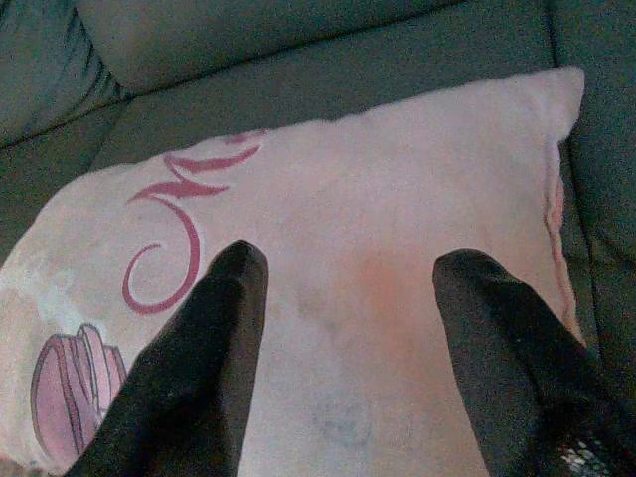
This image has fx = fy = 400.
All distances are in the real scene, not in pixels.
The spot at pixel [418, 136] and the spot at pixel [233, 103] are 0.29 m apart.
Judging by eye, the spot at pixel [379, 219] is 0.19 m from the camera.
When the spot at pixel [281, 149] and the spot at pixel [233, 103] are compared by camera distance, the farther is the spot at pixel [233, 103].
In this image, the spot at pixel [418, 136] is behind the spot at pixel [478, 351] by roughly 0.13 m.
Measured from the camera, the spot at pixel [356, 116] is 0.23 m away.
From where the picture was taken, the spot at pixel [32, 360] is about 0.22 m away.
